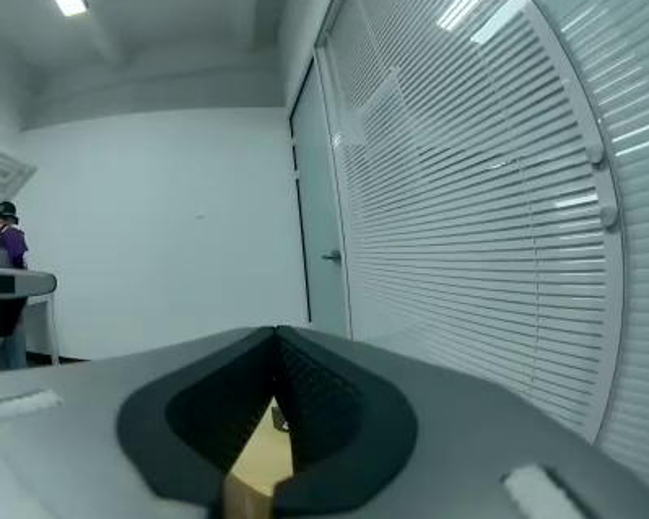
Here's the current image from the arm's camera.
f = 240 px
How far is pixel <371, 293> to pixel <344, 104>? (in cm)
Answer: 93.2cm
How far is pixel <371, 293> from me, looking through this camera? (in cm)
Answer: 114.2cm
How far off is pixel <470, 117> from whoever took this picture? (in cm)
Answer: 53.9cm
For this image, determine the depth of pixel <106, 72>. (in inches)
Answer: 59.1in
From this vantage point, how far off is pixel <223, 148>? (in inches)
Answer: 77.0in
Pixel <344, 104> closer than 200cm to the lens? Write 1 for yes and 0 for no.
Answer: 1
